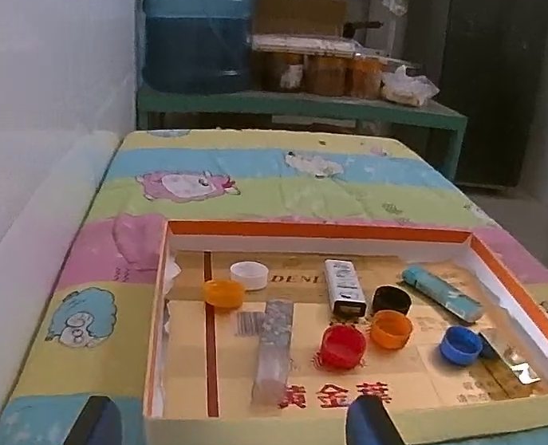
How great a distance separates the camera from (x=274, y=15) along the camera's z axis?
3.810 ft

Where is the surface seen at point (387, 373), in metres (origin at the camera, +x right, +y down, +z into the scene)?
(0.078, 0.100, 0.313)

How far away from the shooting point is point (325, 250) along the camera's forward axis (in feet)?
1.48

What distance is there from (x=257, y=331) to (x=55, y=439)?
156 mm

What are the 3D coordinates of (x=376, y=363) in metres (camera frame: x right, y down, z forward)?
(0.071, 0.095, 0.322)

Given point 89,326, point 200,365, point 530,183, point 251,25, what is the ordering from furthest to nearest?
point 530,183
point 251,25
point 89,326
point 200,365

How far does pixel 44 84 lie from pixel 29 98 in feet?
0.14

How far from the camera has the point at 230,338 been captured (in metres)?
0.33

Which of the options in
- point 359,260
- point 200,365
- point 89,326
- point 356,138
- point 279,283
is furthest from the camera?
point 356,138

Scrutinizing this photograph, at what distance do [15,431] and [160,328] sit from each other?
0.12 m

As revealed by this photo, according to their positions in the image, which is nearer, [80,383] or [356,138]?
[80,383]

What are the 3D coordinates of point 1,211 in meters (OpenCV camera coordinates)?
(-0.173, -0.011, 0.279)

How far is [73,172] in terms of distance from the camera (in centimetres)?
47.3

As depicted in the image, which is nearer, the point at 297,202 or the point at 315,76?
the point at 297,202

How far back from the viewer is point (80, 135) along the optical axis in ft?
1.63

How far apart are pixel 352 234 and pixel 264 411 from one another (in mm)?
218

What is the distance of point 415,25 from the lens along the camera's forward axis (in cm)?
214.9

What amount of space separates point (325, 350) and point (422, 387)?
0.07 m

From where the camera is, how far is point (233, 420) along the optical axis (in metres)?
0.23

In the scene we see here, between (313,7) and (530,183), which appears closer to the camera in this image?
(313,7)

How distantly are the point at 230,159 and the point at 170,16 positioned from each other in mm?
544

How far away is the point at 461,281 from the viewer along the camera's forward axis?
433mm

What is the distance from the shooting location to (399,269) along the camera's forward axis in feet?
1.47
